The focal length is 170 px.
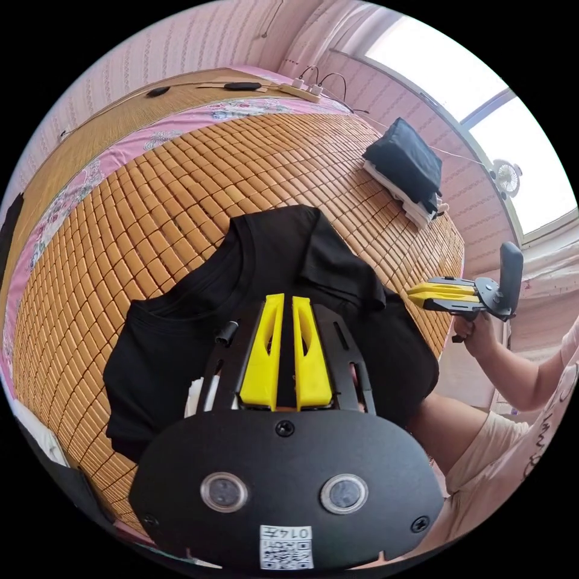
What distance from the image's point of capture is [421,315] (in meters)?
0.335

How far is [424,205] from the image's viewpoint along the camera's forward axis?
0.330m

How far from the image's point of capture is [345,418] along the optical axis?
0.156 feet

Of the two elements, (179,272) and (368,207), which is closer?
(179,272)

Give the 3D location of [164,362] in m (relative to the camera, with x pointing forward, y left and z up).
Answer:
(0.168, 0.159, -0.084)

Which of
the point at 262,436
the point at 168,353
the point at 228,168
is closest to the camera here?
the point at 262,436

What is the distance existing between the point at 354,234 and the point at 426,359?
1.129ft

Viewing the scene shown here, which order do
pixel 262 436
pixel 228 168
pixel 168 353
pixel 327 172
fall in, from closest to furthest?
pixel 262 436, pixel 168 353, pixel 228 168, pixel 327 172

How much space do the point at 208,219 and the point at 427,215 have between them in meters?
0.518

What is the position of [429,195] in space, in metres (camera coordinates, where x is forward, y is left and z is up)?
(0.296, -0.348, 0.253)

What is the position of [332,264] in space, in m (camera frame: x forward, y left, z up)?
(0.252, -0.062, 0.048)

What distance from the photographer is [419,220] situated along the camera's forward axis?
354mm

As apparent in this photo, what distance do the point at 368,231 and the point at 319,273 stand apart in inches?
6.49

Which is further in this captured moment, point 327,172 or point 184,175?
point 327,172

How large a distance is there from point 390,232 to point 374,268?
0.410 feet

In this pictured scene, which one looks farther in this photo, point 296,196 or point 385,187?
point 385,187

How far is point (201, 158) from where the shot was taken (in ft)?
0.757

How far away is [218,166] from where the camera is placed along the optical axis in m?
0.238

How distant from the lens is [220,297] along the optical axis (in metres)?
0.200

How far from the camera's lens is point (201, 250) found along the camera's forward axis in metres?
0.206

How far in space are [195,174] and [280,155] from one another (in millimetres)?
178

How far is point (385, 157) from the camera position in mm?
295

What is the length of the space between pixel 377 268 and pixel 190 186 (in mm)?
362
